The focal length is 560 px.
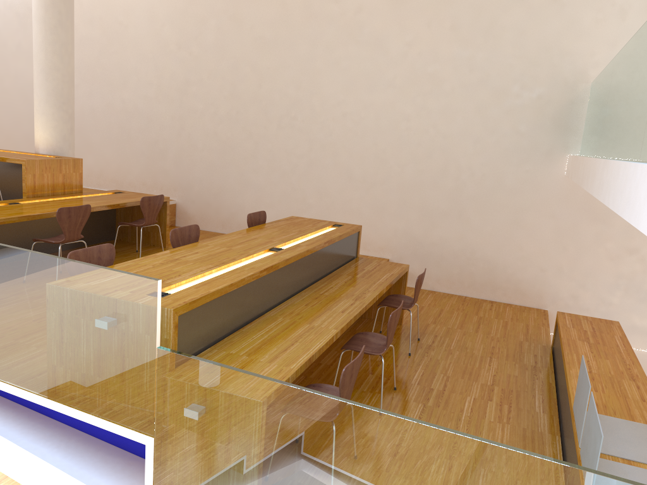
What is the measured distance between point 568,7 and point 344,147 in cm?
287

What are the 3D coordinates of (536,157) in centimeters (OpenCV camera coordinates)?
(238, -95, 625)

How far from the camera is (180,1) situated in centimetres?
747

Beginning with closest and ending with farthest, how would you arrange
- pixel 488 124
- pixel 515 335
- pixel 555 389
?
pixel 555 389
pixel 515 335
pixel 488 124

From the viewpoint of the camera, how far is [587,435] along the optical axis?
262 centimetres

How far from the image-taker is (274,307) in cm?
382

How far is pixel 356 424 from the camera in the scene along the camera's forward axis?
219 centimetres

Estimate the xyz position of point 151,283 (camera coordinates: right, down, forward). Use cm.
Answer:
(-78, 19, 252)

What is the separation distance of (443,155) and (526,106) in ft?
3.42

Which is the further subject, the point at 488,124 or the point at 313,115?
the point at 313,115

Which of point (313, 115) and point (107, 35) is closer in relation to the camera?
point (313, 115)

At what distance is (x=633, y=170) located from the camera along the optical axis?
86.1 inches

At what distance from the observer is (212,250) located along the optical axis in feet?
12.9

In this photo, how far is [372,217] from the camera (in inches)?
276

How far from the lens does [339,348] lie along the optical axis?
4784 mm

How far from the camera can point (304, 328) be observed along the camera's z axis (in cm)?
343

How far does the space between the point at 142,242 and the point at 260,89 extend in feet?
8.06

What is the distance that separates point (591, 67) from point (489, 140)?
1.25 metres

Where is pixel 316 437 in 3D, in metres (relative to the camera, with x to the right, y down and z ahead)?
(-0.03, 0.79, 2.27)

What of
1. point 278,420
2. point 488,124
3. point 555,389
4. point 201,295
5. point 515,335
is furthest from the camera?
point 488,124

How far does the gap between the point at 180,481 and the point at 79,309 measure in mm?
958

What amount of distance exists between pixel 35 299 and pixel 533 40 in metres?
5.53

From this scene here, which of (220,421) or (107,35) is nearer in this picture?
(220,421)
